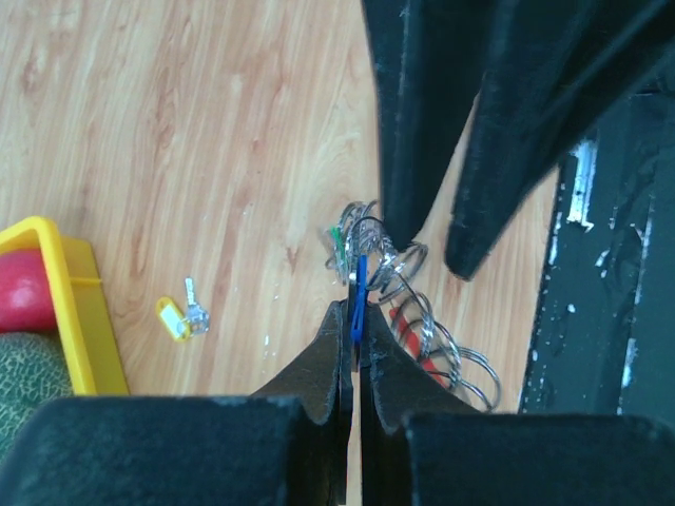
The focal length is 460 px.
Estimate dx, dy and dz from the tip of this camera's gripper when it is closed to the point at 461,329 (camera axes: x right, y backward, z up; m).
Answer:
(0.091, -0.203, -0.041)

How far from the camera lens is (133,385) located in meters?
0.43

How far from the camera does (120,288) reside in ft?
1.48

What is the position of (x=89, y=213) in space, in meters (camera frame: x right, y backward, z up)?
(-0.251, -0.473, 0.040)

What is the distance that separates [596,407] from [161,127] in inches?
17.76

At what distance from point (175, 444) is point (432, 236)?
1.139ft

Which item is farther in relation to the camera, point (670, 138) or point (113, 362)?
point (113, 362)

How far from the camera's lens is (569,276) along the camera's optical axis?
330 millimetres

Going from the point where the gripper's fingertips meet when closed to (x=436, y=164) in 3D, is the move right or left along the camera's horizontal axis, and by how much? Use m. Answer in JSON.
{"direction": "right", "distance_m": 0.021}

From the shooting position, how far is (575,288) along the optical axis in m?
0.33

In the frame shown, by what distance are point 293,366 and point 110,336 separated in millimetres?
406

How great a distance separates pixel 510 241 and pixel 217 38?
33.6cm

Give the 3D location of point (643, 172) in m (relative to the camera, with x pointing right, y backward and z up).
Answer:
(0.224, -0.320, 0.059)

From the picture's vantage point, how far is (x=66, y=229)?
48.0 centimetres

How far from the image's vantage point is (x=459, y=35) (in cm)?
11.2

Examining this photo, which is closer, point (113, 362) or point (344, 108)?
point (344, 108)

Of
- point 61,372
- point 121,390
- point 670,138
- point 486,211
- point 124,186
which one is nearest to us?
point 486,211

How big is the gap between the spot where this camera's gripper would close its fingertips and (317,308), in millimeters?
242

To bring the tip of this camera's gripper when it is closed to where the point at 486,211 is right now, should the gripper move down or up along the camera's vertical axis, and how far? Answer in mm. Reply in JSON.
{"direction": "up", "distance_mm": 28}

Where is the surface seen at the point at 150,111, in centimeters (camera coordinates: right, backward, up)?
(-18.6, -46.4, 14.1)

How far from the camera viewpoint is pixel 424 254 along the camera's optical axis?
36.6 cm

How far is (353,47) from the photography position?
40.5cm

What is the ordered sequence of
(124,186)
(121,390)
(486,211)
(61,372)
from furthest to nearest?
(124,186) > (121,390) > (61,372) > (486,211)

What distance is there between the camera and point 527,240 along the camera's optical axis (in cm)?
34.4

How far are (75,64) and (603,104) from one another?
1.793 feet

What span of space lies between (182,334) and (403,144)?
363 millimetres
